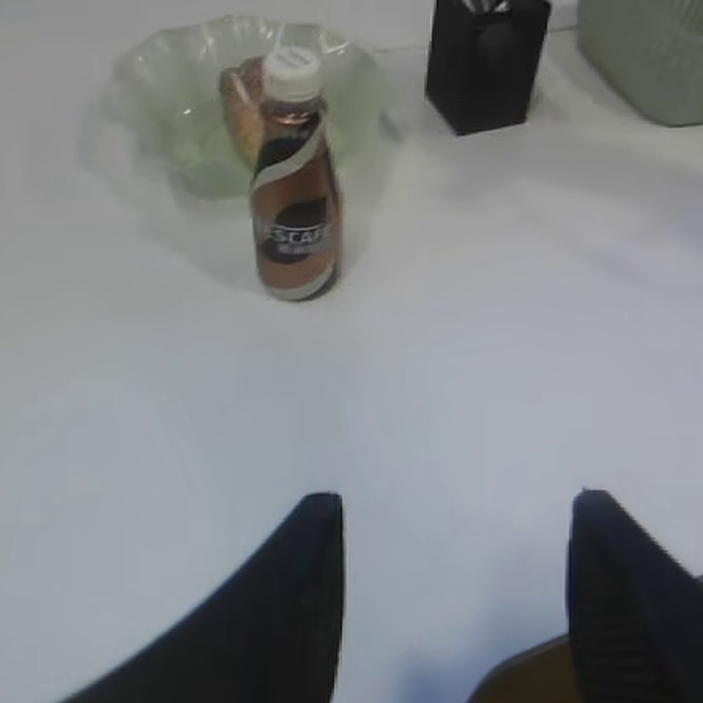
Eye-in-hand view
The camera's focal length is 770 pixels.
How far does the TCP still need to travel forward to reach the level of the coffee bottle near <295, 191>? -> That'd be 36.3 cm.
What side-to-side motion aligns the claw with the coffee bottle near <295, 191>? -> 9.3 cm to the left, more or less.
